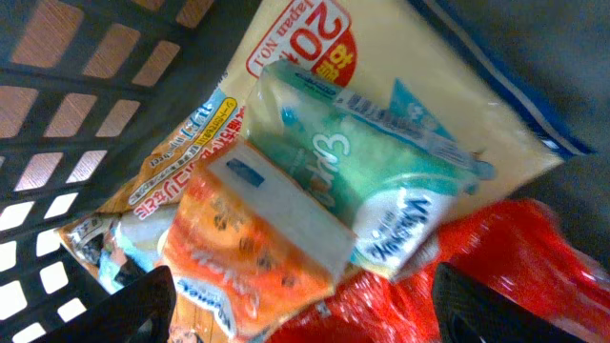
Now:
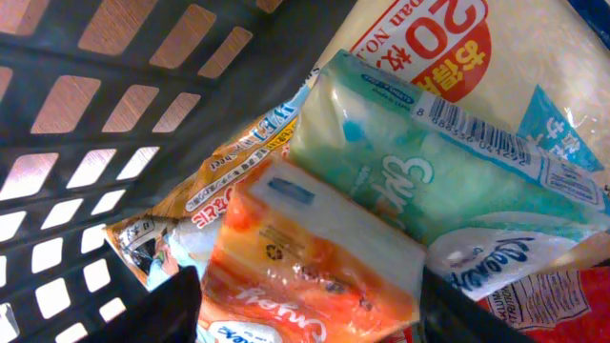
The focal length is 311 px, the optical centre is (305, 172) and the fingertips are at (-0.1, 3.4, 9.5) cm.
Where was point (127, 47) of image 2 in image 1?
[59, 60]
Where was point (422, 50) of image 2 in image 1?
[305, 54]
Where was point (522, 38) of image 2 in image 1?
[379, 41]
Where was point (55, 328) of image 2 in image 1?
[11, 328]
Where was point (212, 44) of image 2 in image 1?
[140, 57]
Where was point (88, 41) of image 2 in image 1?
[20, 56]
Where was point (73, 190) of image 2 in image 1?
[22, 192]
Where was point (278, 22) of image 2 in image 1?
[200, 35]
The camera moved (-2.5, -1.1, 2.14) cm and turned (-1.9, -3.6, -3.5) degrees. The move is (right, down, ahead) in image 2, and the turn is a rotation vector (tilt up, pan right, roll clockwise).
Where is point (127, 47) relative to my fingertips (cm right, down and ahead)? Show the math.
Same point in image 1: (59, 60)
Lens distortion: small
With the camera's turn undone = (59, 60) rotated by (1.9, 3.6, 3.5) degrees = (94, 40)
Disparity in x = 94 - 127 = -33 px
Pixels from centre = 94 - 305 = -211 px
Depth = (focal length * move right - pixels from centre * move ahead) / disparity = (311 * (-2.5) - (-211) * 2.14) / (-33) = (-777.5 - (-451.54)) / (-33) = -325.96 / (-33) = 9.9 cm
Right of the camera = (x - centre x) * depth / focal length = (127 - 305) * 9.9 / 311 = -5.7 cm
Down from the camera = (y - centre y) * depth / focal length = (47 - 172) * 9.9 / 311 = -4.0 cm
Offset = (right, down, depth) - fingertips = (-5.7, -4.0, 9.9) - (-0.1, 3.4, 9.5) = (-5.6, -7.4, 0.4) cm
Between the fingers? no
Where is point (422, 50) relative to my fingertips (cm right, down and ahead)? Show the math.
Same point in image 1: (305, 54)
Lens distortion: small
With the camera's turn undone = (305, 54) rotated by (1.9, 3.6, 3.5) degrees = (332, 43)
Disparity in x = 332 - 422 = -90 px
Pixels from centre = 332 - 305 = 27 px
Depth = (focal length * move right - pixels from centre * move ahead) / disparity = (311 * (-2.5) - 27 * 2.14) / (-90) = (-777.5 - 57.78) / (-90) = -835.28 / (-90) = 9.3 cm
Right of the camera = (x - centre x) * depth / focal length = (422 - 305) * 9.3 / 311 = 3.5 cm
Down from the camera = (y - centre y) * depth / focal length = (50 - 172) * 9.3 / 311 = -3.6 cm
Offset = (right, down, depth) - fingertips = (3.5, -3.6, 9.3) - (-0.1, 3.4, 9.5) = (3.6, -7.0, -0.2) cm
Between the fingers? no
